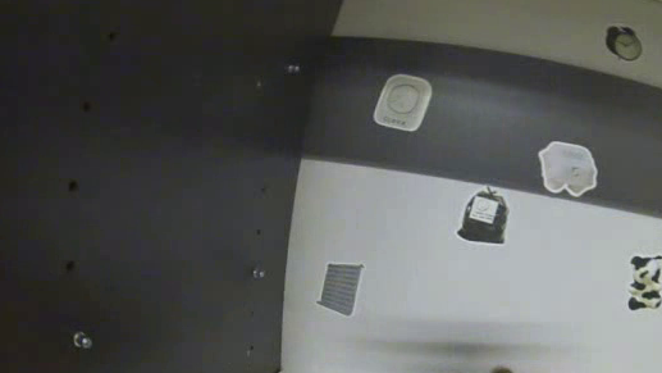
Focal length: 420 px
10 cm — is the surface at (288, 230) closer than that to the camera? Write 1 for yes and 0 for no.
0

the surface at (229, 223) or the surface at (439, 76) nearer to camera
The surface at (229, 223)

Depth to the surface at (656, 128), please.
23.8 cm

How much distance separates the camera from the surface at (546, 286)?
26.6 cm

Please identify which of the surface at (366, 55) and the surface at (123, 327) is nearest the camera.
The surface at (123, 327)

